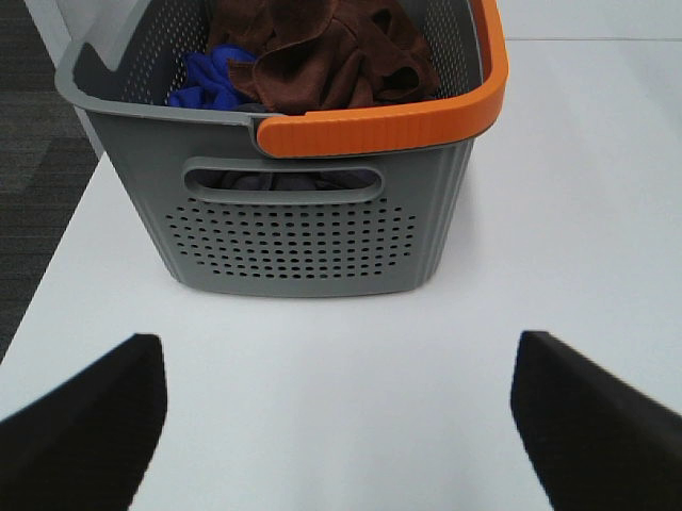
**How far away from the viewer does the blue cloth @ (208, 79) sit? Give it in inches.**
19.0 in

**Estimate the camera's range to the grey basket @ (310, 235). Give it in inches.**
14.2 in

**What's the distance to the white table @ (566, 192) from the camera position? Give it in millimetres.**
509 mm

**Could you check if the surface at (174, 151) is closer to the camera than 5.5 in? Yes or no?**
No

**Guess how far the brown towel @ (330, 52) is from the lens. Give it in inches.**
16.4 in

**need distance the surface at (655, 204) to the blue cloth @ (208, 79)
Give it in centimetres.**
43.2 cm

